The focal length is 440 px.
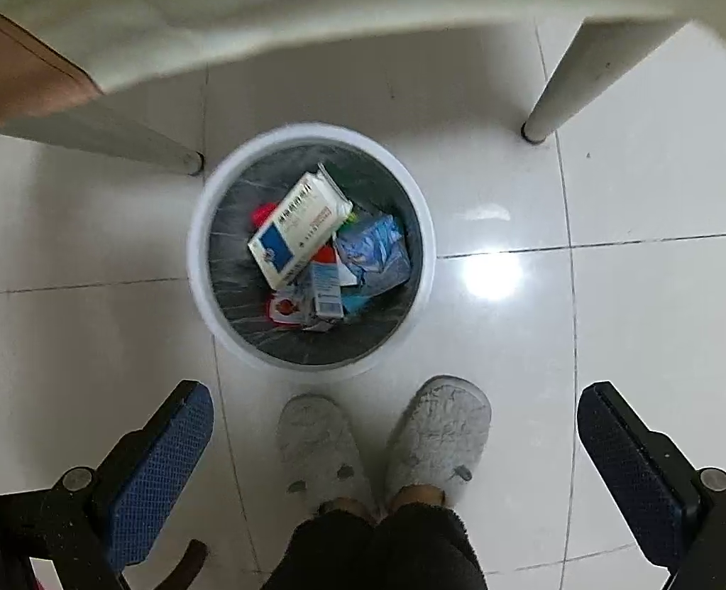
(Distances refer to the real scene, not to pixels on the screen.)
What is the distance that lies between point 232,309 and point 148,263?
35.3 centimetres

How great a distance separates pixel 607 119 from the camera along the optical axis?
58.9 cm

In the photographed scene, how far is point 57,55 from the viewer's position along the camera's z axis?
0.17 m

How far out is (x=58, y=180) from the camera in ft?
2.41

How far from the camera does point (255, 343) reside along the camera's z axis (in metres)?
0.45

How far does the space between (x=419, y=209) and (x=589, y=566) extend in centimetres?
77.1

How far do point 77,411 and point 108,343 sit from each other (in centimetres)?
19.2

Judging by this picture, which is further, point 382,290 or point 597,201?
point 597,201

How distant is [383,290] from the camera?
0.46 metres

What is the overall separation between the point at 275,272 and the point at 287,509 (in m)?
0.46

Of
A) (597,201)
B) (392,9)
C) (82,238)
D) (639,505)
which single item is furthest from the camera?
(82,238)

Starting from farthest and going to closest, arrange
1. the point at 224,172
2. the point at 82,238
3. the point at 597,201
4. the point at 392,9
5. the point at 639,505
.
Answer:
the point at 82,238, the point at 597,201, the point at 224,172, the point at 392,9, the point at 639,505

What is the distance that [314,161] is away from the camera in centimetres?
45.2

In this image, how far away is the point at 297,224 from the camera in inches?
18.35

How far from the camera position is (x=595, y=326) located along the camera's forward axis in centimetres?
62.0

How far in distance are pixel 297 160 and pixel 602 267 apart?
487 mm

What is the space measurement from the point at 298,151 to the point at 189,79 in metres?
0.41

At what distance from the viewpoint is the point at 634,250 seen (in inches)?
23.72

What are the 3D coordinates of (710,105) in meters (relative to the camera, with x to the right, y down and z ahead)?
(0.639, -0.338, 0.558)

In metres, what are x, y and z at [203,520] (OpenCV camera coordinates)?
(-0.311, 0.438, 0.724)

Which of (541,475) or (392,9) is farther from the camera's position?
(541,475)

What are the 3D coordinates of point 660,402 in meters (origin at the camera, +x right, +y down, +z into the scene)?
(0.508, 0.199, 0.614)

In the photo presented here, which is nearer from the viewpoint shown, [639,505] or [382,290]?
[639,505]
